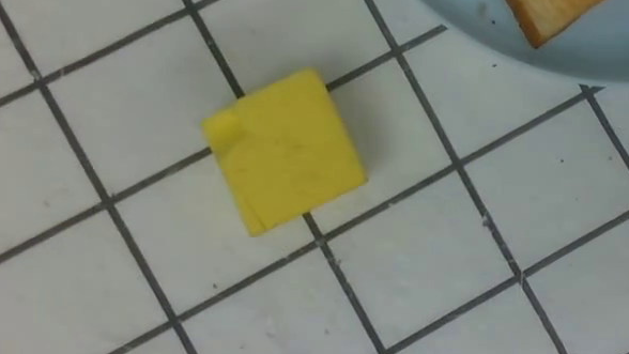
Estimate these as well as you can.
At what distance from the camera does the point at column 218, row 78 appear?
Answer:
29.6 centimetres
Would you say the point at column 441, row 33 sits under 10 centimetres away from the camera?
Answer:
no
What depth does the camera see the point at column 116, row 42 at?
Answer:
29.6 centimetres
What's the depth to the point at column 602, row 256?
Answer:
29.6 centimetres
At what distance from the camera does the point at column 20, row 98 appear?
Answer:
29.4 centimetres
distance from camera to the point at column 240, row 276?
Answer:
29.3 centimetres
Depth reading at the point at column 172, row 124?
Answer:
29.5 centimetres
